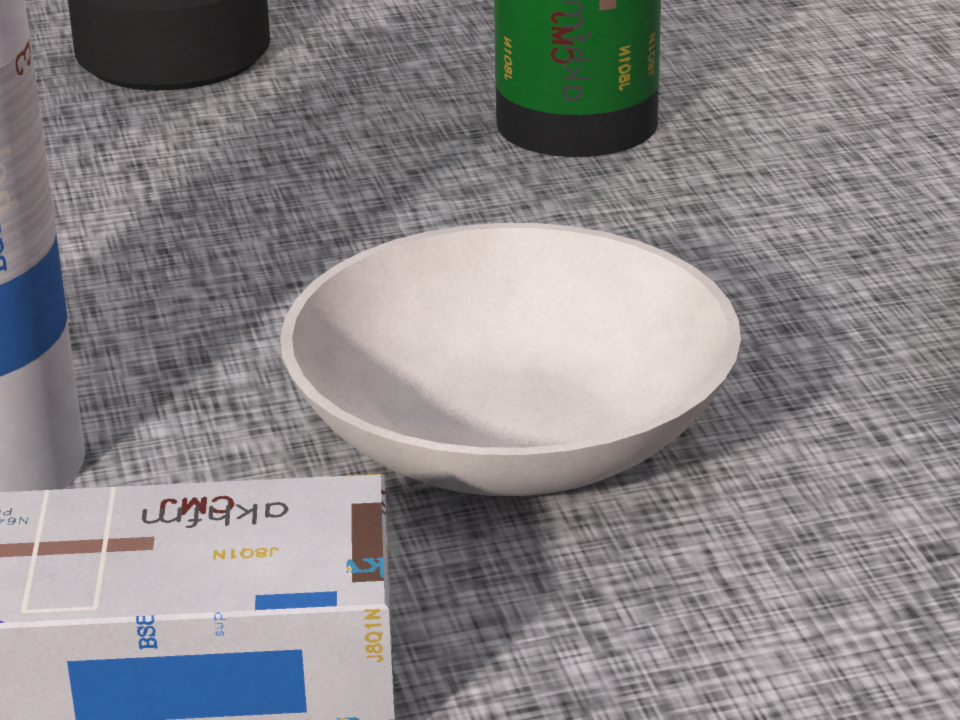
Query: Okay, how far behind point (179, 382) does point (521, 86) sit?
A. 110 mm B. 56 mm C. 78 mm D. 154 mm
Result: A.
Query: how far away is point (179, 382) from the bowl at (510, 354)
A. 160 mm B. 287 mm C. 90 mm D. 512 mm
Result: C.
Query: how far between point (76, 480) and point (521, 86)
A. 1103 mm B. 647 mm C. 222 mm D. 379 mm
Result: C.
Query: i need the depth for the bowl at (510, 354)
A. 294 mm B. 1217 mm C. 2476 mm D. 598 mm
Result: D.
